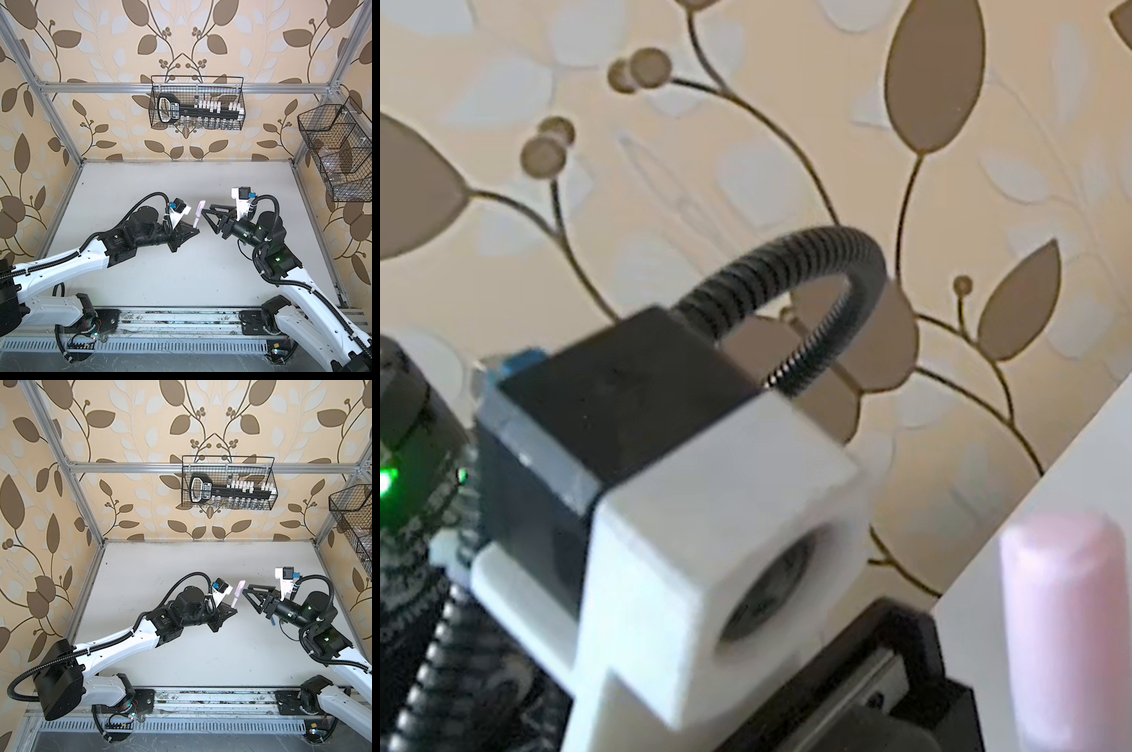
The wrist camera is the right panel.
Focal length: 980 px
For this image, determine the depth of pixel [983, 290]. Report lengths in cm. ~82.0 cm
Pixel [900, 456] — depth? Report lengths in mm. ~831 mm
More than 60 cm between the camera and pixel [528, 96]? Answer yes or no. Yes
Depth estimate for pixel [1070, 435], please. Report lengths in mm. ~853 mm
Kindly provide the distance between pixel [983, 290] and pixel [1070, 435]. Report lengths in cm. ~15.2 cm
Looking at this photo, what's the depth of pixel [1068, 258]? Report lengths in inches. ~32.6 in
